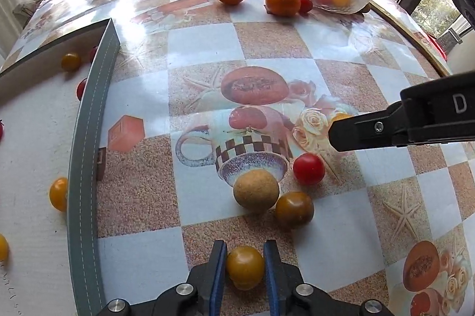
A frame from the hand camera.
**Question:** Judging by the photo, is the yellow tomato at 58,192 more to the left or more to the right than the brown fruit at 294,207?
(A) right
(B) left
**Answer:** B

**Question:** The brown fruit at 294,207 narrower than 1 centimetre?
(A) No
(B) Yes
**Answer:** A

